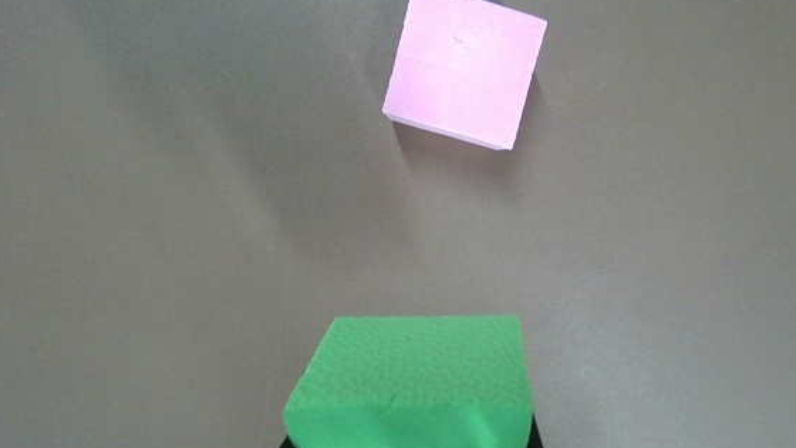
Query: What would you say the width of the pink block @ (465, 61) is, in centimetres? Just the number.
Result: 6.2
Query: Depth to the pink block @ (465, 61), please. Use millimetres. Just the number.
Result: 248
